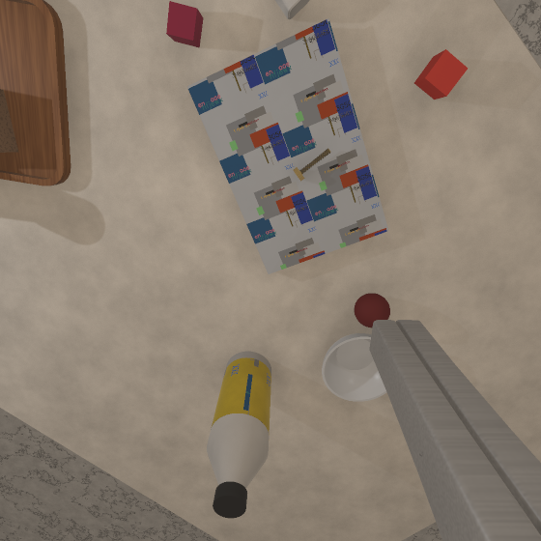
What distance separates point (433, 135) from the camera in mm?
355

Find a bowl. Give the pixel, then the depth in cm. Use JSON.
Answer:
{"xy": [353, 369], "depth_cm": 46.1}

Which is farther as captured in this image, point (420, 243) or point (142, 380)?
point (142, 380)

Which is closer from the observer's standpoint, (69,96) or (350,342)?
(69,96)

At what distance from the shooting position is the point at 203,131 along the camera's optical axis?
0.360 meters

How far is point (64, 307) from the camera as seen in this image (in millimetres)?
444

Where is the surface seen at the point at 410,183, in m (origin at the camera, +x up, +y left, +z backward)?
(0.099, -0.157, -0.373)

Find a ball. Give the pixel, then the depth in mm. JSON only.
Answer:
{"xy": [371, 309], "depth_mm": 388}

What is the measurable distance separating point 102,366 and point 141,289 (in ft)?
0.472

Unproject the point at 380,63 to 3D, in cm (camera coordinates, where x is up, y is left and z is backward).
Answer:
(20.8, -11.0, -33.2)

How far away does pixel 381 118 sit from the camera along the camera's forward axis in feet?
1.148

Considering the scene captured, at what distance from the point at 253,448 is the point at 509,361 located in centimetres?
37.0

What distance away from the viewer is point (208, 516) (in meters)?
0.589

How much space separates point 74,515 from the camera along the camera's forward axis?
6.536 feet

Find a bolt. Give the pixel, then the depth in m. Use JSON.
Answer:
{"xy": [310, 164], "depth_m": 0.344}

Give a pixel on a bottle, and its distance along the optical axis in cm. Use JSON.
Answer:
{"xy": [240, 431], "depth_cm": 33.5}

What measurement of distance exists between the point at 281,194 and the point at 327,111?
9.5 centimetres

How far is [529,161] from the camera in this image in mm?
361

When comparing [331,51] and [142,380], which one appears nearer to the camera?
[331,51]

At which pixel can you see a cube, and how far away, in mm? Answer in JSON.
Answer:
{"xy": [441, 74], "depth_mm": 310}

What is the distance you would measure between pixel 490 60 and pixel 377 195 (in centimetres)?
16.6

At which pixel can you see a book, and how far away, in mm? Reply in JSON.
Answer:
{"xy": [285, 132], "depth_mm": 342}

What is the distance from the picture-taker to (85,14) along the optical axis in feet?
1.065
